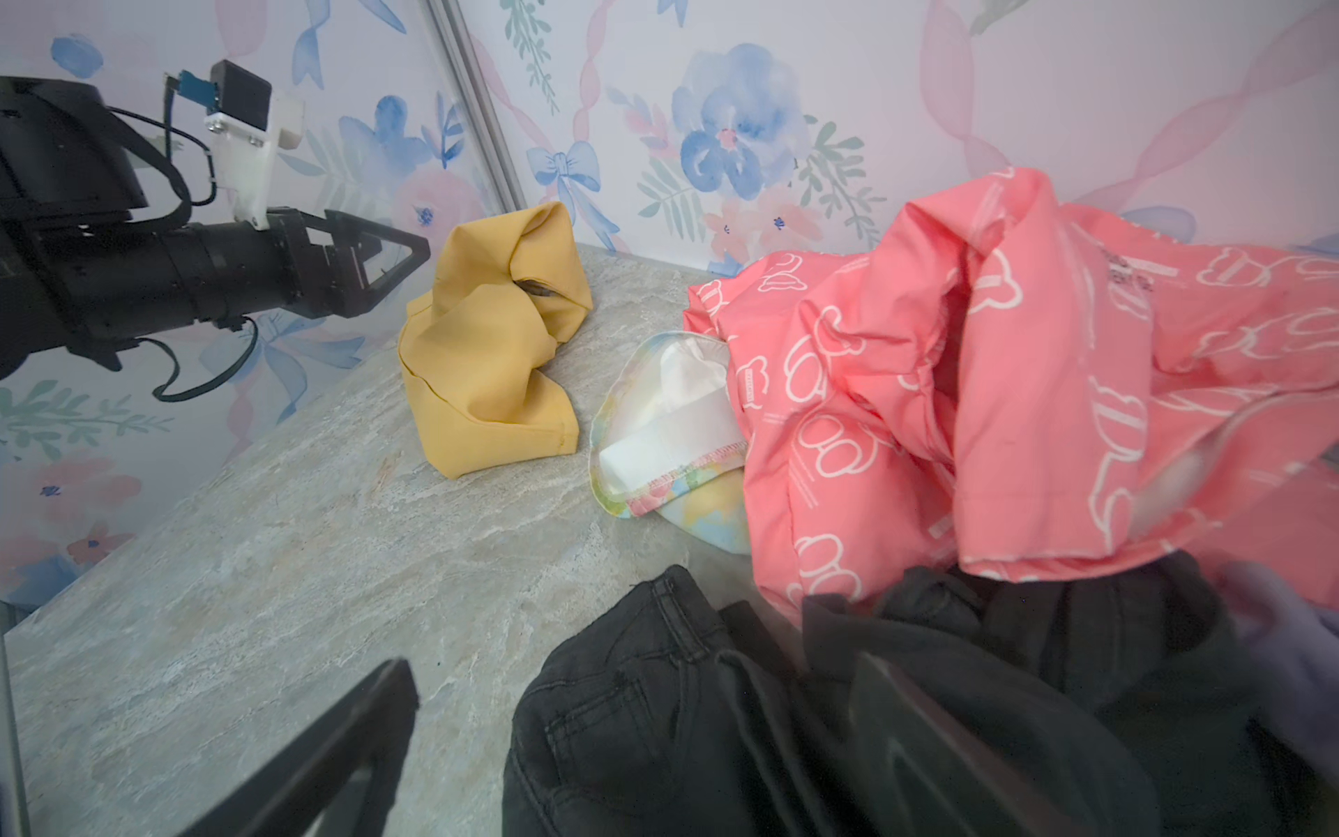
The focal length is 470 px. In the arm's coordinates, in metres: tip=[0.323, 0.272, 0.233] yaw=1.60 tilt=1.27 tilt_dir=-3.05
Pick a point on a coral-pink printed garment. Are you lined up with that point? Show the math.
Coral-pink printed garment: pixel (1020, 393)
Spot straight below the gripper: (692, 801)
Error right in the picture ≈ 0.141 m
Error up in the picture ≈ 0.096 m
Picture right, in the arm's axes = (cos(yaw), sin(yaw)) = (cos(1.60), sin(1.60)) = (-0.029, 1.000)
Picture up, in the arm's axes = (-sin(yaw), cos(yaw)) = (-1.000, -0.029)
Move = error right * picture right + error up * picture up = 0.141 * (-0.029, 1.000) + 0.096 * (-1.000, -0.029) = (-0.100, 0.138) m
New position = tip + move = (0.323, 0.272) + (-0.100, 0.138) = (0.223, 0.410) m
Length of the move = sqrt((-0.100)^2 + 0.138^2) = 0.170 m
Lined up (within 0.02 m)? 0.170 >= 0.02, so no
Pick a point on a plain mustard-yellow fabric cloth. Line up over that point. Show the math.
Plain mustard-yellow fabric cloth: pixel (481, 333)
Spot straight below the gripper: (692, 801)
Error right in the picture ≈ -0.171 m
Error up in the picture ≈ 0.347 m
Picture right, in the arm's axes = (cos(yaw), sin(yaw)) = (cos(1.60), sin(1.60)) = (-0.029, 1.000)
Picture up, in the arm's axes = (-sin(yaw), cos(yaw)) = (-1.000, -0.029)
Move = error right * picture right + error up * picture up = -0.171 * (-0.029, 1.000) + 0.347 * (-1.000, -0.029) = (-0.342, -0.181) m
New position = tip + move = (0.323, 0.272) + (-0.342, -0.181) = (-0.019, 0.091) m
Length of the move = sqrt((-0.342)^2 + (-0.181)^2) = 0.387 m
Already lined up (within 0.02 m)? 0.387 >= 0.02, so no
